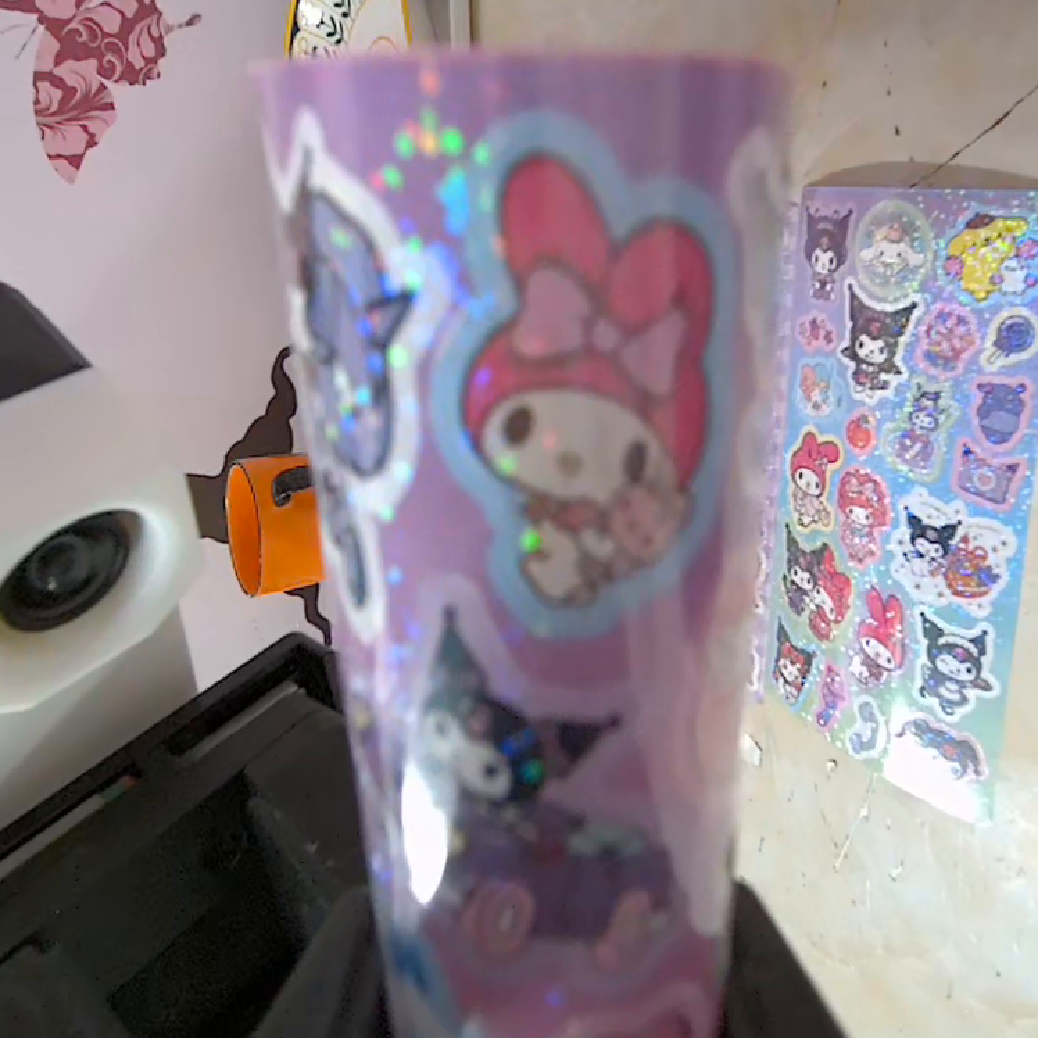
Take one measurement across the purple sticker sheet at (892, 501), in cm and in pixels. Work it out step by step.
Actual span ≈ 17.0 cm
Edges: (861, 759), (931, 189)
Span in the image = √((931 − 861)² + (759 − 189)²) = 574 px
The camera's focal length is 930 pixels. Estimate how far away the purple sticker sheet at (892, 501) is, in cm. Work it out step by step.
Distance = focal length × actual span ÷ span in the image = 930 × 17.0 ÷ 574 = 27.5 cm
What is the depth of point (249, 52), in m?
0.69
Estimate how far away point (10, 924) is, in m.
0.14
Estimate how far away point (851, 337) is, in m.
0.29
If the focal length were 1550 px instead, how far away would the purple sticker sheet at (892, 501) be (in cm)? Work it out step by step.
Distance = focal length × actual span ÷ span in the image = 1550 × 17.0 ÷ 574 = 45.9 cm
